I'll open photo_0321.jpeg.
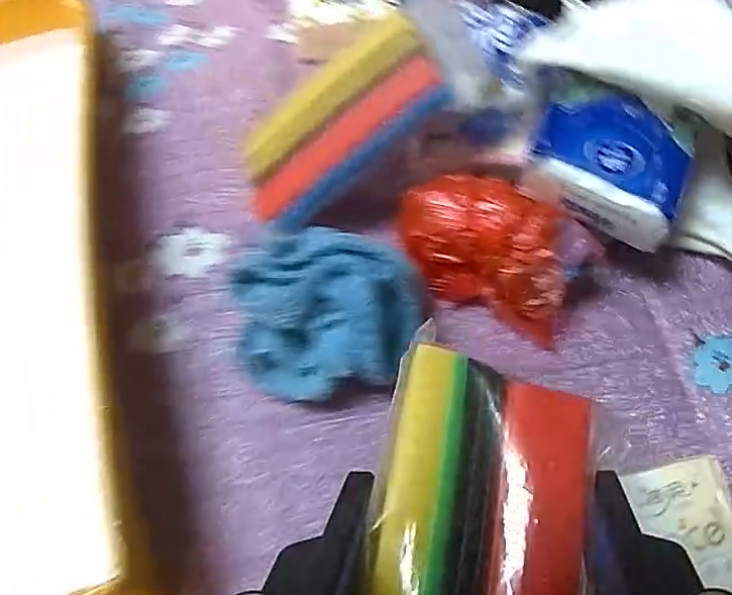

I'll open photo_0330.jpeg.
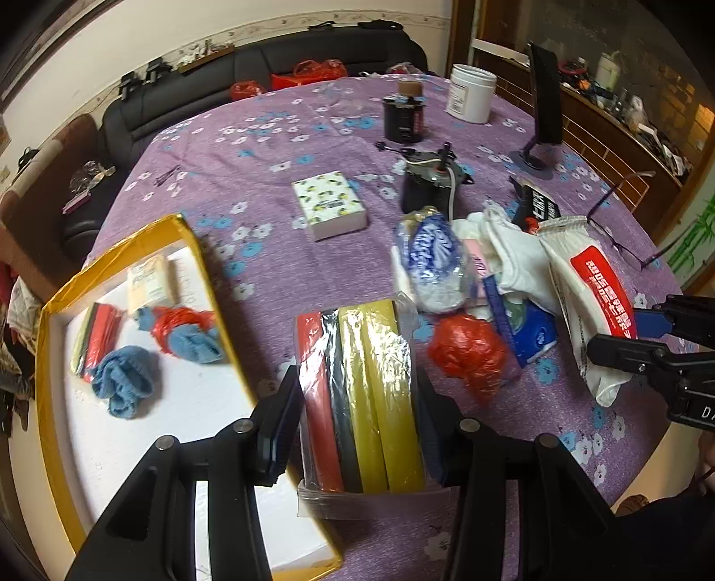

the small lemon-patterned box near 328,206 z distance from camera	24.3 centimetres.
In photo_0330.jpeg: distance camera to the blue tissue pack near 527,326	17.3 centimetres.
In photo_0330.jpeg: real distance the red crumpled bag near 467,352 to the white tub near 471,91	46.9 centimetres.
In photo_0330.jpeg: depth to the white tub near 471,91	35.5 centimetres.
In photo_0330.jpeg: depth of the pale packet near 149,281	20.3 centimetres.
